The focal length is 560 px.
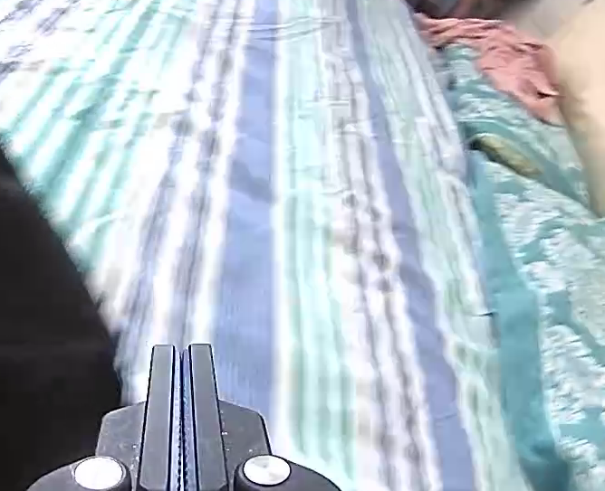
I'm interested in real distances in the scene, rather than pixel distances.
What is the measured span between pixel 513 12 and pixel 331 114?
1687mm

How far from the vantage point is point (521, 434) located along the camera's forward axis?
49.3 centimetres

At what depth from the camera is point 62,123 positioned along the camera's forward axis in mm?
385

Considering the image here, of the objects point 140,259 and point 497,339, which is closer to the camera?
point 140,259

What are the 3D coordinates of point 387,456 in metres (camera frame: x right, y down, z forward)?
(0.066, 0.151, 0.382)

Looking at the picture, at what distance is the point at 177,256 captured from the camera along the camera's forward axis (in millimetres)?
383

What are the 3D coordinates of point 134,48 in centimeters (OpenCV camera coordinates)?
(-16.5, -20.1, 52.3)

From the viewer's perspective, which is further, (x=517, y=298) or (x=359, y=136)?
(x=359, y=136)

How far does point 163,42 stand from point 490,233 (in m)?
0.484

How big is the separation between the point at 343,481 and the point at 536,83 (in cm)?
107.2

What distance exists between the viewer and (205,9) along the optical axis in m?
0.698

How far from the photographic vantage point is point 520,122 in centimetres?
101.4

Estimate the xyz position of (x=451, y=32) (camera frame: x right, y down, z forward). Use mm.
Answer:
(424, -560, 1399)

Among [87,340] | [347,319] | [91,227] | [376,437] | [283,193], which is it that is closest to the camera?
[87,340]

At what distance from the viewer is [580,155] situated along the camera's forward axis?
113.5 centimetres

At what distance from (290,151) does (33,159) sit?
0.301 meters

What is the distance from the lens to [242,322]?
383 millimetres

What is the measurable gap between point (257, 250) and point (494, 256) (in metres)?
0.378

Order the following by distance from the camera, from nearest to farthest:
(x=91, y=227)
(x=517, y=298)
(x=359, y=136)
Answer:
1. (x=91, y=227)
2. (x=517, y=298)
3. (x=359, y=136)

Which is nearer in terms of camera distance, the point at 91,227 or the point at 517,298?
the point at 91,227

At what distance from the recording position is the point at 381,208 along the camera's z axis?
2.083ft

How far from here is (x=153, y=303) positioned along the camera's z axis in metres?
0.341

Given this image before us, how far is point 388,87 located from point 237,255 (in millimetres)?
611
